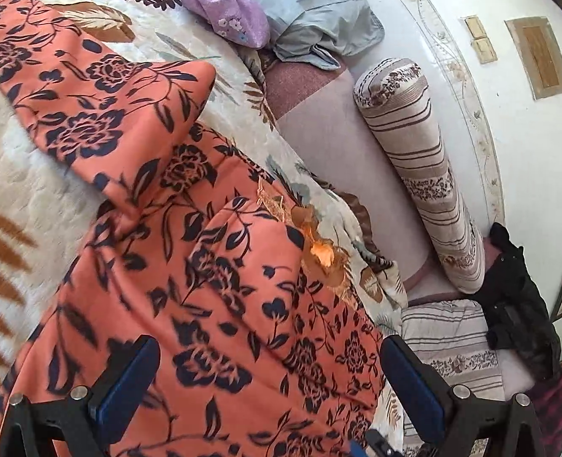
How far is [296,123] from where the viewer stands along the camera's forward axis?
523 mm

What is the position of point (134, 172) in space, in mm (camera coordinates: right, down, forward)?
(-86, -36, 135)

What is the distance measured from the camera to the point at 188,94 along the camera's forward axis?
18.4cm

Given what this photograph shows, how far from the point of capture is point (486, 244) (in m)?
0.880

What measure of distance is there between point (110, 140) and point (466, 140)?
1005 mm

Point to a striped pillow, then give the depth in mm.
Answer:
(451, 343), 624 mm

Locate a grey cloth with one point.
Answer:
[312, 23]

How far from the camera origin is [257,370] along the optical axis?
0.682 feet

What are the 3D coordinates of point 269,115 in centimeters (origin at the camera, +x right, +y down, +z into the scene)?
(-2.1, -22.6, 48.0)

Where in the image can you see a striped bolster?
(421, 170)

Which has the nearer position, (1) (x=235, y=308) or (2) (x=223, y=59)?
(1) (x=235, y=308)

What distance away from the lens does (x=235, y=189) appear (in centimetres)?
28.8

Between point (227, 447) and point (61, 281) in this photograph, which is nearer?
point (61, 281)

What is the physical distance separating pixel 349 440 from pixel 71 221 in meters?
0.422

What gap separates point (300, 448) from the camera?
18.8 cm

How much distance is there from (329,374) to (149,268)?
10.42 inches

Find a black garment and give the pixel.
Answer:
(518, 305)

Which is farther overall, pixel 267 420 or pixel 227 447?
pixel 267 420

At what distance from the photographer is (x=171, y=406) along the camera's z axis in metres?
0.125

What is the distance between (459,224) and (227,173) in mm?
585

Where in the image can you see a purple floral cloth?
(224,10)

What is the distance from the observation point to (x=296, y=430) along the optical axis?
0.193 metres
